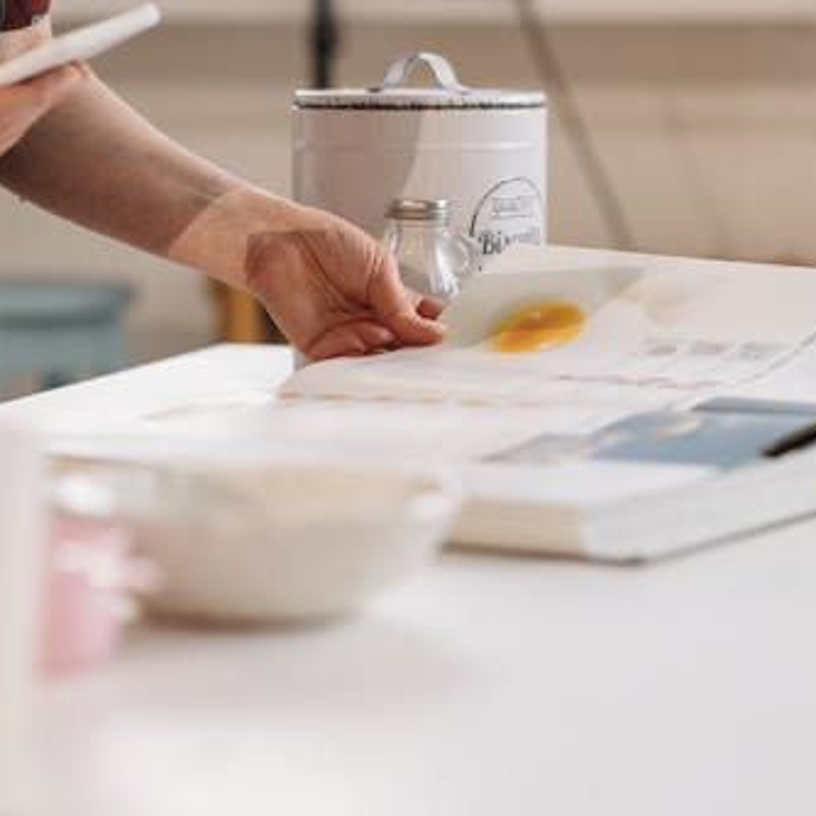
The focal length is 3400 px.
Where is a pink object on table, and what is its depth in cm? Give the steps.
Location: (84, 592)
Endpoints: (72, 670), (94, 519)
Apparent size = sqrt((94 - 72)^2 + (670 - 519)^2) = 153 px
Physical size: about 6.0 cm
Distance from the camera = focal length * physical size / apparent size = 3400 * 6.0 / 153 = 133.3 cm
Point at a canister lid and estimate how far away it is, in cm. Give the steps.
Location: (421, 96)
Endpoints: (296, 94), (541, 91)
Apparent size = sqrt((541 - 296)^2 + (94 - 91)^2) = 245 px
Physical size: about 15.4 cm
Distance from the camera = focal length * physical size / apparent size = 3400 * 15.4 / 245 = 213.7 cm
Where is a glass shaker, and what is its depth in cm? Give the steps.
Location: (428, 247)
Endpoints: (397, 199), (458, 291)
Apparent size = sqrt((458 - 397)^2 + (291 - 199)^2) = 110 px
Physical size: about 6.9 cm
Distance from the camera = focal length * physical size / apparent size = 3400 * 6.9 / 110 = 213.3 cm
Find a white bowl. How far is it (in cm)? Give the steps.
Location: (287, 538)
Endpoints: (142, 550), (453, 519)
Apparent size = sqrt((453 - 142)^2 + (550 - 519)^2) = 313 px
Physical size: about 12.6 cm
Distance from the camera = focal length * physical size / apparent size = 3400 * 12.6 / 313 = 136.9 cm
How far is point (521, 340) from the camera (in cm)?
193.5
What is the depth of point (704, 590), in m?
1.511
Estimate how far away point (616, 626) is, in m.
1.452
